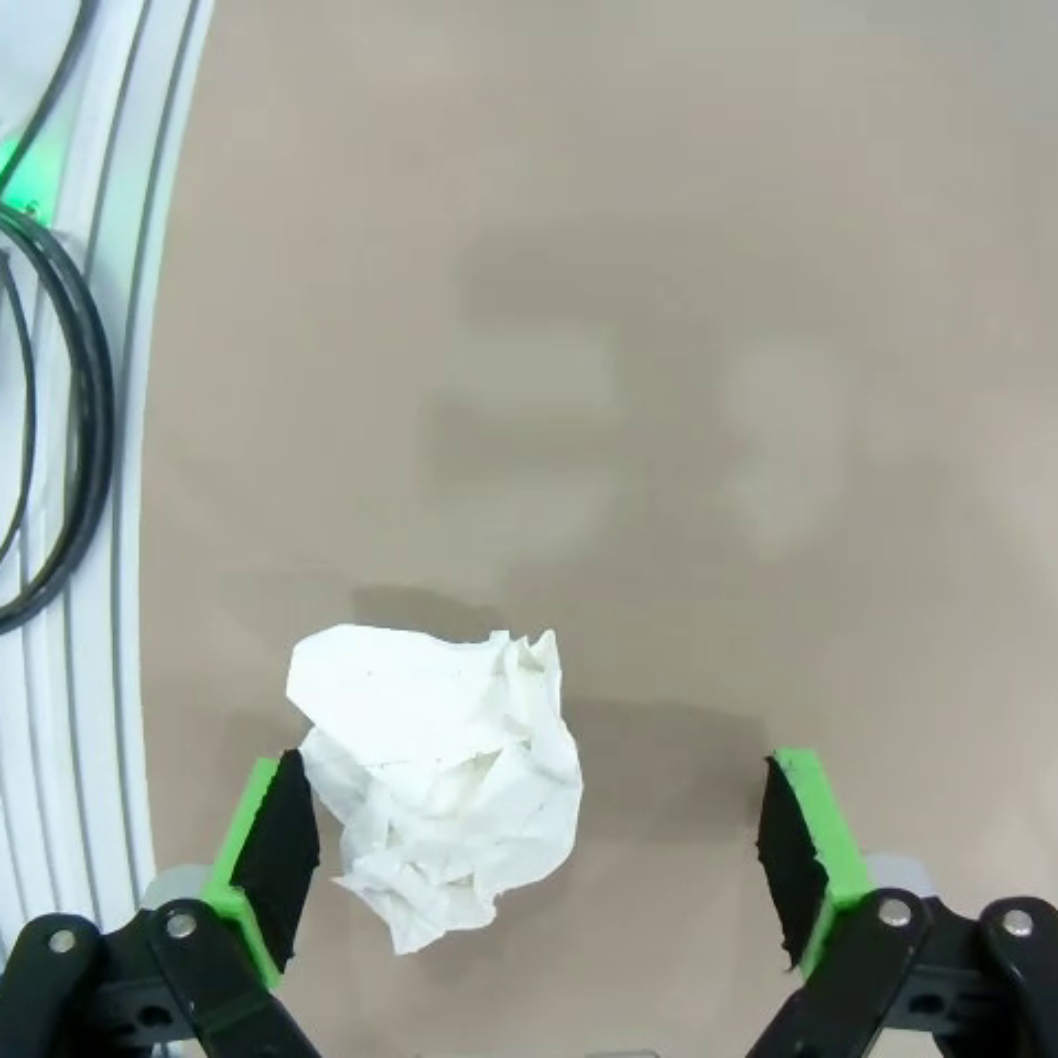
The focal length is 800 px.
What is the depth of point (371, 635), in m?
0.138
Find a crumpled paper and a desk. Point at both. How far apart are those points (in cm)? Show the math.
Crumpled paper: at (444, 805), depth ≈ 12.5 cm
Desk: at (836, 331), depth ≈ 13.4 cm
Offset across the image ≈ 10.6 cm
Depth offset = 13.4 - 12.5 = 0.9 cm
Distance = √(offset across the image² + depth offset²) = √(10.6² + 0.9²) = 10.6 cm
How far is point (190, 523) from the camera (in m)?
0.154
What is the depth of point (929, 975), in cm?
8.2
